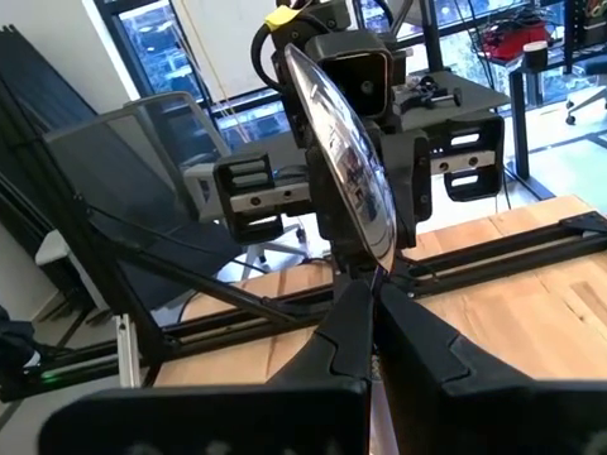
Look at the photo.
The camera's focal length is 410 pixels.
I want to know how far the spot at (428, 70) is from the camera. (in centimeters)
132.6 centimeters
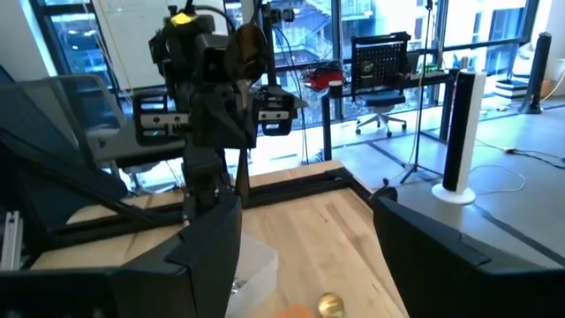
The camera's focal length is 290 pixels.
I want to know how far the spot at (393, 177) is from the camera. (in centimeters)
255.4 centimeters
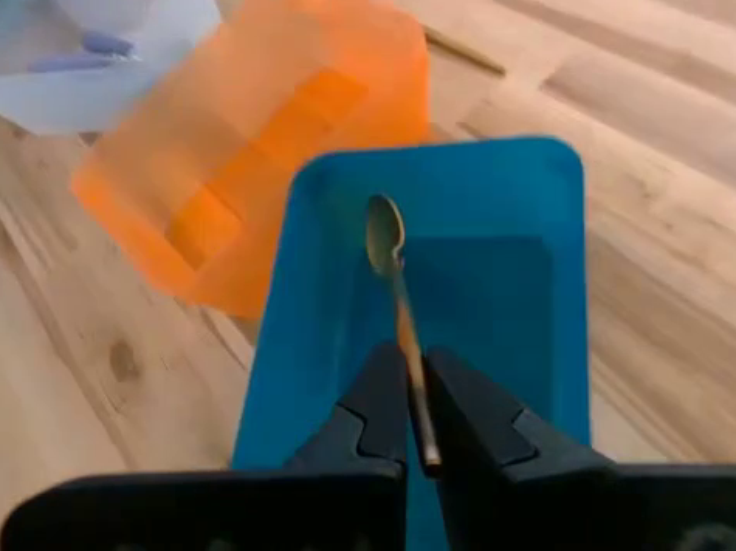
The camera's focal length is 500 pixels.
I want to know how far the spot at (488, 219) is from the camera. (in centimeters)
24.9 centimeters
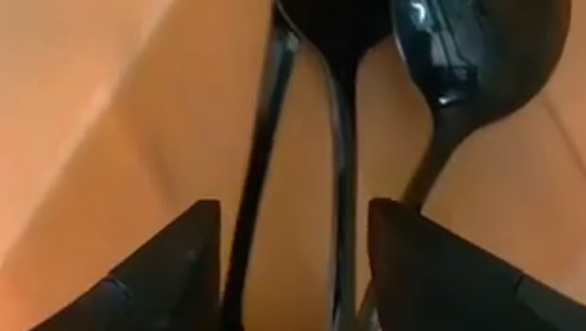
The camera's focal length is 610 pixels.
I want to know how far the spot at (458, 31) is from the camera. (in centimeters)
11.4 centimeters
